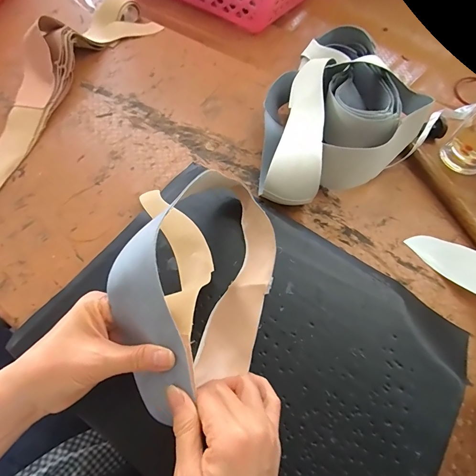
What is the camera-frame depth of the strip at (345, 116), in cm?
48.8
